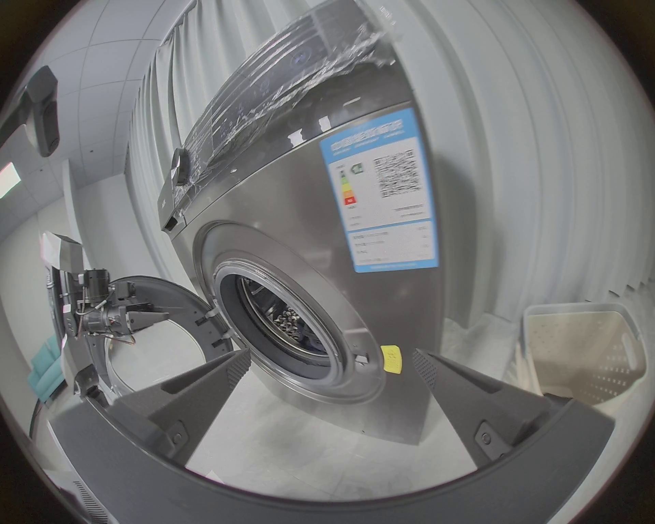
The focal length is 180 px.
**which is nearer, the spot at (419, 120) or the spot at (220, 128)
Answer in JSON.**
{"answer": "spot at (419, 120)"}

**how far apart the spot at (220, 128) and the spot at (261, 244)
Report lengths in mm. Answer in JSON.**
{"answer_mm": 130}

**Let me know the depth of the spot at (421, 310). Report lengths in mm. Answer in JSON.**
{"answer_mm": 136}

**Estimate depth: the spot at (334, 296). Report lengths in mm. Answer in JSON.**
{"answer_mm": 179}

**What's the camera's distance to the spot at (261, 244)? Report lengths in mm. Answer in JSON.**
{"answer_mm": 195}

**What is the direct line distance between the spot at (334, 296) and the spot at (380, 147)? Report lengths in mm. Answer in JSON.**
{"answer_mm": 137}

**Quick one: depth of the spot at (313, 245)? Report lengths in mm. Answer in JSON.**
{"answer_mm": 154}

**From this vantage point, how far off is the spot at (380, 147)? Report lengths in mm. Answer in JSON.**
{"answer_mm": 93}

